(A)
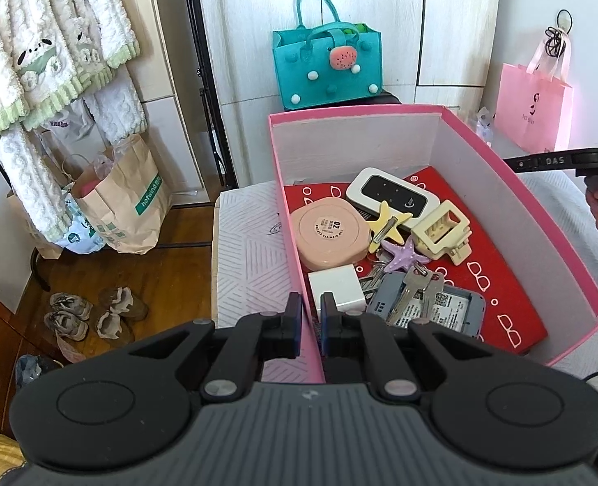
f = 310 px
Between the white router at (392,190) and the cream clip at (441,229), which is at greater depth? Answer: Between the white router at (392,190) and the cream clip at (441,229), the one lying at greater depth is the white router.
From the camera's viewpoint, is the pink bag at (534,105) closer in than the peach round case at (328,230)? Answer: no
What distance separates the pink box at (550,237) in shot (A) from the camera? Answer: The scene depth at the pink box at (550,237) in shot (A) is 7.2 inches.
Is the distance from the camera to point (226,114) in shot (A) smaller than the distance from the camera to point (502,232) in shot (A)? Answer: no
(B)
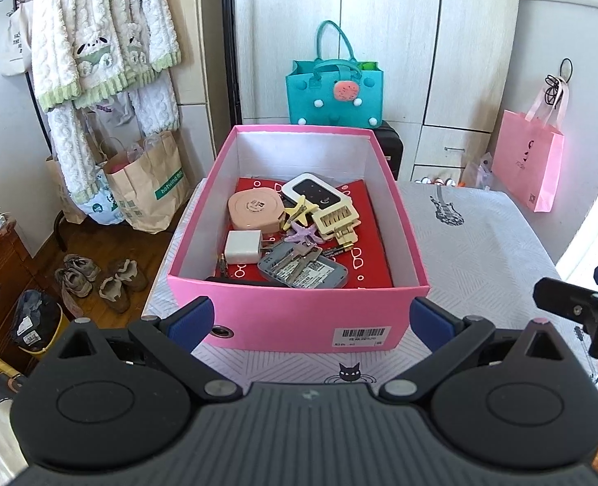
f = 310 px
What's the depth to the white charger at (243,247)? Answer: The distance from the camera to the white charger at (243,247) is 14.0 inches.
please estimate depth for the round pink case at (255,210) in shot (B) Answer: The estimated depth of the round pink case at (255,210) in shot (B) from the camera is 15.6 inches.
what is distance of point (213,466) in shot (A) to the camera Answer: The camera sees point (213,466) in shot (A) at a depth of 1.6 inches.
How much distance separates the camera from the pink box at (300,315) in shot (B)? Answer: In camera coordinates, the pink box at (300,315) in shot (B) has a depth of 9.4 inches.
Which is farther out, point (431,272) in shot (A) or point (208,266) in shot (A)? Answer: Of the two, point (431,272) in shot (A) and point (208,266) in shot (A), the farther is point (208,266) in shot (A).
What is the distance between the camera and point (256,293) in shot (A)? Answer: Looking through the camera, point (256,293) in shot (A) is about 10.9 inches away.
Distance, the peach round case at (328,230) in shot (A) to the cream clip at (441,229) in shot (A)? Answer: A straight line from the peach round case at (328,230) in shot (A) to the cream clip at (441,229) in shot (A) would be 4.3 inches long.
